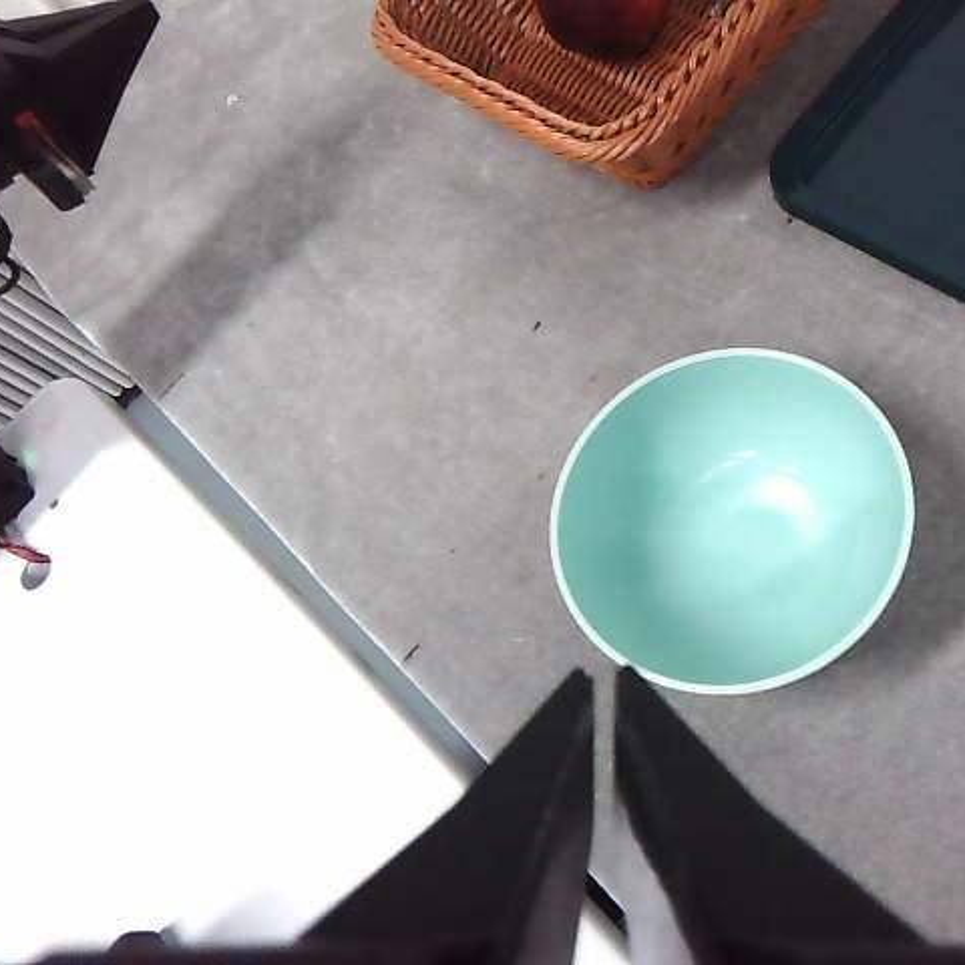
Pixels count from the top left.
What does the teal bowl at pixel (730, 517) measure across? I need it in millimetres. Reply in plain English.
Measured across, the teal bowl at pixel (730, 517) comes to 125 millimetres.
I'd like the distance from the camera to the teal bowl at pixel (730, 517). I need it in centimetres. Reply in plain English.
The depth of the teal bowl at pixel (730, 517) is 35.3 centimetres.
